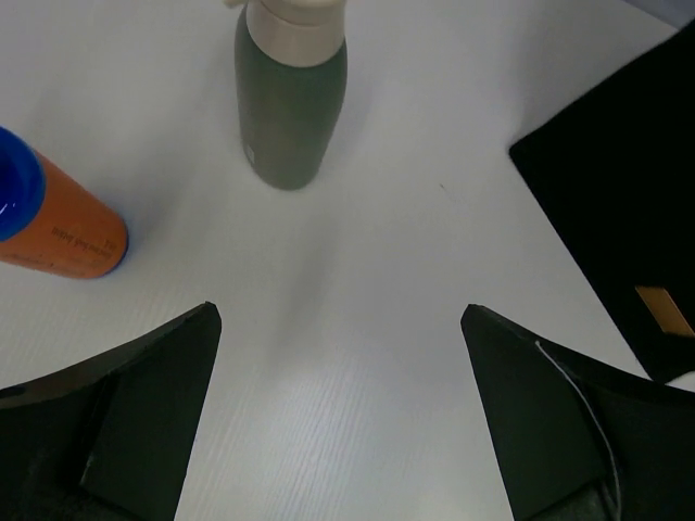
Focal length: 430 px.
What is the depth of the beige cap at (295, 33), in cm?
19.9
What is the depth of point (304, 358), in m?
0.317
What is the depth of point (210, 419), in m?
0.297
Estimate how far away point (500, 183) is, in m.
0.376
